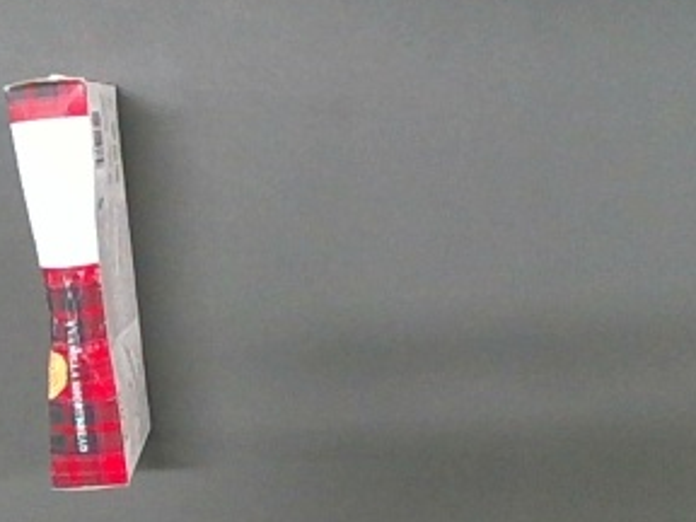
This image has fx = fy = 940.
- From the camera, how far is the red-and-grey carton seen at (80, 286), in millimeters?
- 460 mm.
